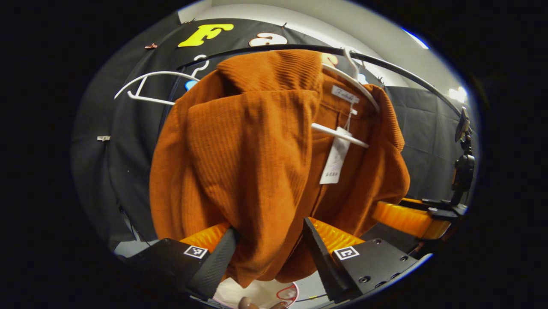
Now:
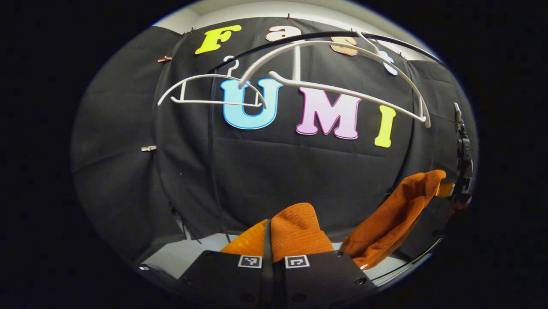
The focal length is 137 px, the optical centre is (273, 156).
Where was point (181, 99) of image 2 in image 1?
[136, 95]
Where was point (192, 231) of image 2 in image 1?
[140, 232]
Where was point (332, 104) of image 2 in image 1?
hidden
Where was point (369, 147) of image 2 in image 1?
hidden
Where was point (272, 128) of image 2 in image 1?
hidden
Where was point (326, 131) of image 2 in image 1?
hidden
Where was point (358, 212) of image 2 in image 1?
hidden
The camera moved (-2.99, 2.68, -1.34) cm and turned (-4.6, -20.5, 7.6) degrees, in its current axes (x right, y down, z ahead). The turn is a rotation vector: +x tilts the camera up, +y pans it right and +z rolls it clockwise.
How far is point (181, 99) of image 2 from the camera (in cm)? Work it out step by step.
Same point in image 1: (136, 95)
Lens distortion: too large to triangulate
Depth ≈ 24.6 cm
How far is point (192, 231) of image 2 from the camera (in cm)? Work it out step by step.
Same point in image 1: (140, 232)
Lens distortion: too large to triangulate
Depth ≈ 82.0 cm
